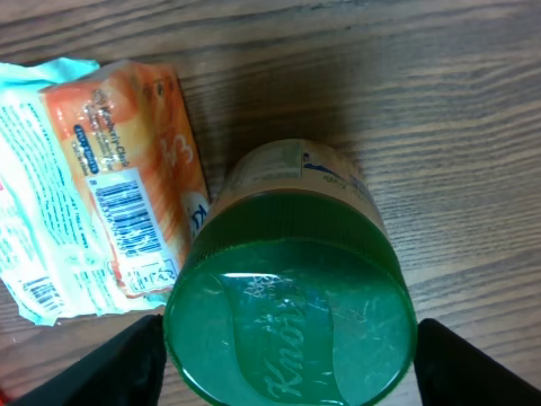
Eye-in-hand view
Which way, left or right, should the orange sachet at (121, 193) be pushed, as seen from the camera, to bring it to the middle of the picture? Right
If the arm must stay on the far side of the small orange packet at (129, 169) from the green-lidded jar, which side of the small orange packet at (129, 169) should it be on, left or right? Left
If the image were rotated 90 degrees clockwise, would the green-lidded jar be below or above the small orange packet at (129, 169)? Below
If the items were listed from top to bottom as they appear in the image, would the green-lidded jar come before the orange sachet at (121, 193)? No
